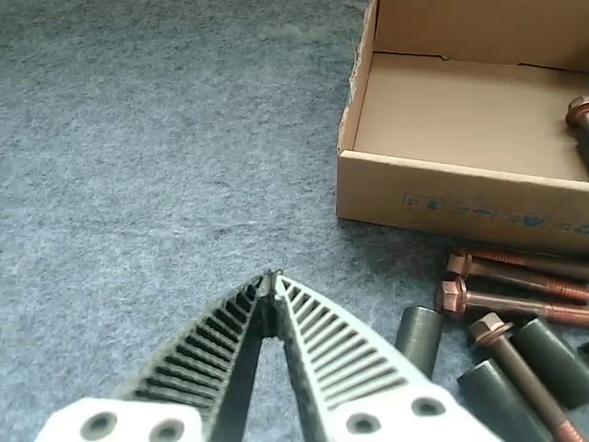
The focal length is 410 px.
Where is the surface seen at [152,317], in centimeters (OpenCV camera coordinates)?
(-7.0, 4.7, 20.4)

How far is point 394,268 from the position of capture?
21.0 cm

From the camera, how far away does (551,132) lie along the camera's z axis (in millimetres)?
251

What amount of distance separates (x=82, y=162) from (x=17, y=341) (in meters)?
0.114

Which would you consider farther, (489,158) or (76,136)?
(76,136)

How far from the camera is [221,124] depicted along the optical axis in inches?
10.85

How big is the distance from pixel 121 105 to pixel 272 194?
13.7 cm

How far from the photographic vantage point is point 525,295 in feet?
0.646

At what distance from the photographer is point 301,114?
276 mm

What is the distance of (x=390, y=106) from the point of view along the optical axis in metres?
0.271

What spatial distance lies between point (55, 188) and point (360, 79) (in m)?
0.193

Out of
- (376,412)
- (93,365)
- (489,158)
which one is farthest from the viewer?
(489,158)

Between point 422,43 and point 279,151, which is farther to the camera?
point 422,43

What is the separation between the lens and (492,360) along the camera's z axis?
17.2 cm

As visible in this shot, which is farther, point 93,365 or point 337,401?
point 93,365

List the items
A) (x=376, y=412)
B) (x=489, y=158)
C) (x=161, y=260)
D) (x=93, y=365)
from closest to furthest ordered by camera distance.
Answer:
(x=376, y=412), (x=93, y=365), (x=161, y=260), (x=489, y=158)

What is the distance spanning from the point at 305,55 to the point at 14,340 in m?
0.255

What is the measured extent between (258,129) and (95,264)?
12.7cm

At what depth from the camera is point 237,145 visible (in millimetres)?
265

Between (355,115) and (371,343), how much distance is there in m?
0.169

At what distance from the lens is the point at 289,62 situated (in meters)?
0.307

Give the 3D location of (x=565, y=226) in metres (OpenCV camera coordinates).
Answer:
(0.122, 0.002, 0.188)

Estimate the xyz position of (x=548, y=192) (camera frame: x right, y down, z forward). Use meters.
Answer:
(0.105, -0.012, 0.172)
